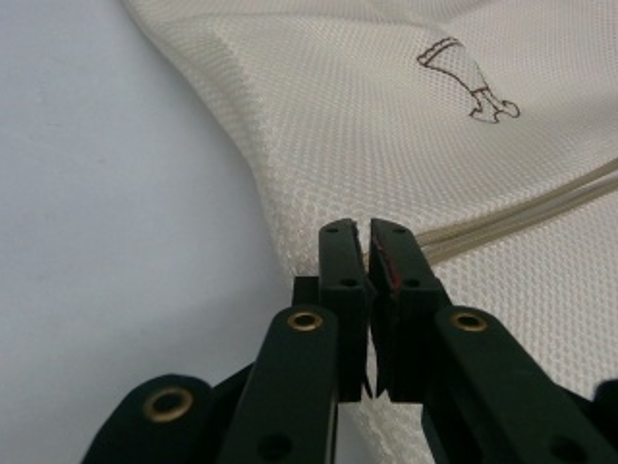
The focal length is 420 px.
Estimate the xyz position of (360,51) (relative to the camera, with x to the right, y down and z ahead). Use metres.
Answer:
(0.033, -0.115, 0.265)

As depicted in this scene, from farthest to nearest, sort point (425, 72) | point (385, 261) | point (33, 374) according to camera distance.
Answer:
1. point (425, 72)
2. point (33, 374)
3. point (385, 261)

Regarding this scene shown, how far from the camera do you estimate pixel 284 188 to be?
0.591ft

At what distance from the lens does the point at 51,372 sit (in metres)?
0.144

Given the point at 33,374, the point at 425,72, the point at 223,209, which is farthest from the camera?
the point at 425,72

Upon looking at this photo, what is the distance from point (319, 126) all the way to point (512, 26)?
0.730ft

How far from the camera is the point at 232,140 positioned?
204mm

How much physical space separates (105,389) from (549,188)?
0.754 ft

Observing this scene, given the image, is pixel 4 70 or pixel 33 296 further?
pixel 4 70

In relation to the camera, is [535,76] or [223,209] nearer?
[223,209]

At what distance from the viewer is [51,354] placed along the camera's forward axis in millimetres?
147

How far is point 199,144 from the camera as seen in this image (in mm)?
214

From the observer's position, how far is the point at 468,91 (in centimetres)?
27.2

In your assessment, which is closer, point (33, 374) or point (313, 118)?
point (33, 374)

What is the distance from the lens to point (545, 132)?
26.1cm

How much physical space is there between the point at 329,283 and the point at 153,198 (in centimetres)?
13.3

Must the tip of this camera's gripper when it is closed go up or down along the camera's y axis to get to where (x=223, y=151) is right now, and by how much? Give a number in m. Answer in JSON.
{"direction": "up", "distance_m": 0.048}

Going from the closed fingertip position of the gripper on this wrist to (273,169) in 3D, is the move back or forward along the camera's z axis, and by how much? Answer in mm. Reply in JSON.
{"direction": "forward", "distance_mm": 72}

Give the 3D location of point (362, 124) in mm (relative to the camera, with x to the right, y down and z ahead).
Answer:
(29, -58, 228)

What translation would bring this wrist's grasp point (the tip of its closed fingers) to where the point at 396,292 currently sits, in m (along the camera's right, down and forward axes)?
(0.004, 0.004, -0.033)

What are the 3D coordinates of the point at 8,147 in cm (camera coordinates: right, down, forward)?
(-13.5, -3.8, 19.1)

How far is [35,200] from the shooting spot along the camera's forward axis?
17.9cm

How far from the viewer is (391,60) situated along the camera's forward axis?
0.882ft

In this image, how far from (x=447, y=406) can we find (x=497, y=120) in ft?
0.787

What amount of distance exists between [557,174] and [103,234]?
0.235 m

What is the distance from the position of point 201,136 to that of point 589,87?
288 millimetres

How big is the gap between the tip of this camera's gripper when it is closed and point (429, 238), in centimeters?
8.6
